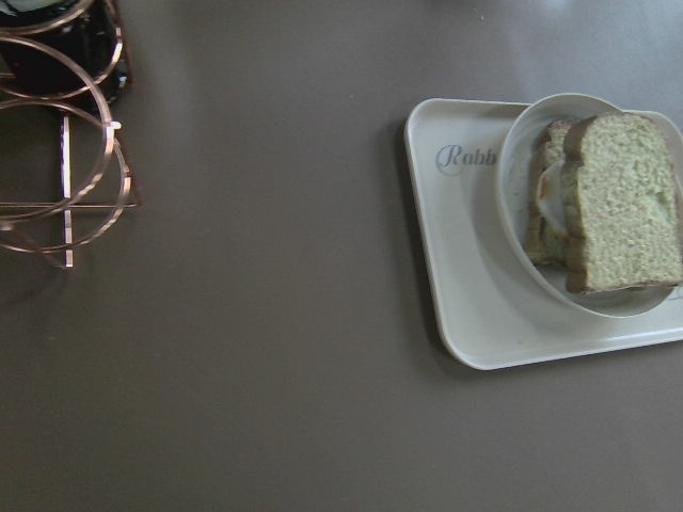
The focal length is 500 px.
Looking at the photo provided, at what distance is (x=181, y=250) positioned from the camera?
0.334 m

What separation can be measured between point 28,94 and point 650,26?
23.29 inches

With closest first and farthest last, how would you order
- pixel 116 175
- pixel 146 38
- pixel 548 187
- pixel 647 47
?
pixel 116 175, pixel 146 38, pixel 548 187, pixel 647 47

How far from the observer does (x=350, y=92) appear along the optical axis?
1.308ft

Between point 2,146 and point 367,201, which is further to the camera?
point 367,201

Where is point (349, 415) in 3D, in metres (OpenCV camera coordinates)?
(0.005, 0.109, 0.346)

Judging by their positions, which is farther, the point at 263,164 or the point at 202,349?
the point at 263,164

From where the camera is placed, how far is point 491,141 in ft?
1.421

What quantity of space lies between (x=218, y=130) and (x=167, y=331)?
0.146 metres

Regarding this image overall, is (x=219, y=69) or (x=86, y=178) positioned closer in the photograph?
(x=86, y=178)

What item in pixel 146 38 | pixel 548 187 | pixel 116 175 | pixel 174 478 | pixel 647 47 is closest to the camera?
pixel 174 478

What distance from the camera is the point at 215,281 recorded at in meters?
0.336

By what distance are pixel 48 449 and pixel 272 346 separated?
0.143m

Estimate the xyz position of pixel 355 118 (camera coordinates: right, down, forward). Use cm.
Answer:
(1.1, -11.2, 39.5)

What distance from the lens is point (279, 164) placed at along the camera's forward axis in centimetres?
36.7

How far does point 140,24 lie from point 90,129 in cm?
9.0

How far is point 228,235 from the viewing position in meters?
0.345

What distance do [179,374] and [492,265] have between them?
0.831 feet

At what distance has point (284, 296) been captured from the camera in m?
0.349

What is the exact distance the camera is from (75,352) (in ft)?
0.991

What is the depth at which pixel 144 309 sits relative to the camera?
0.319 m

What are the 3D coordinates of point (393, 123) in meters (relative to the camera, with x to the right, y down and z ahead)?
(0.042, -0.111, 0.405)

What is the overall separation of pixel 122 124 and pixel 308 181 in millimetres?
134
